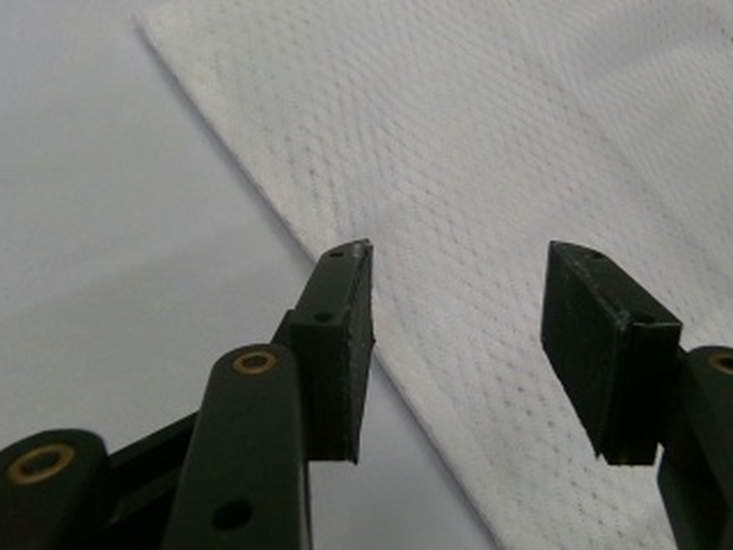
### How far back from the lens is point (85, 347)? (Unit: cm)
The z-distance from the camera to point (85, 347) is 13.7 centimetres.

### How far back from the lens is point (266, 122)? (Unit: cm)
The z-distance from the camera to point (266, 122) is 17.3 centimetres.

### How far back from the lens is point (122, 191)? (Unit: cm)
The z-distance from the camera to point (122, 191) is 15.4 centimetres.

